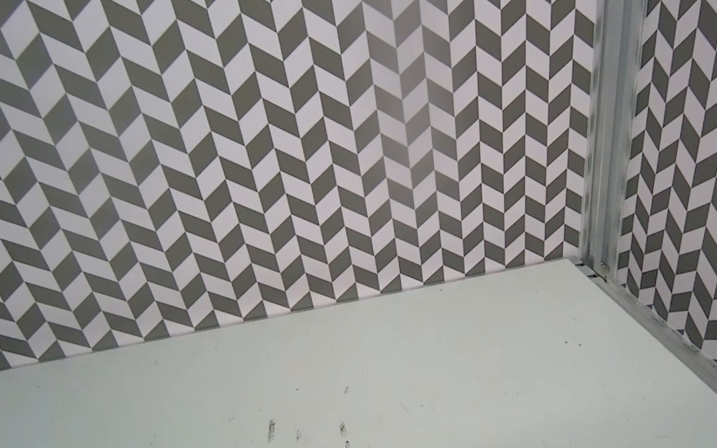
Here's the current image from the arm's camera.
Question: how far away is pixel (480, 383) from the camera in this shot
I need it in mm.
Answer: The camera is 341 millimetres from pixel (480, 383).

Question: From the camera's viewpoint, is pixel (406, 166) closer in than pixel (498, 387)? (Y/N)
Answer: N

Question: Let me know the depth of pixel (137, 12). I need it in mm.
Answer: Roughly 418 millimetres.

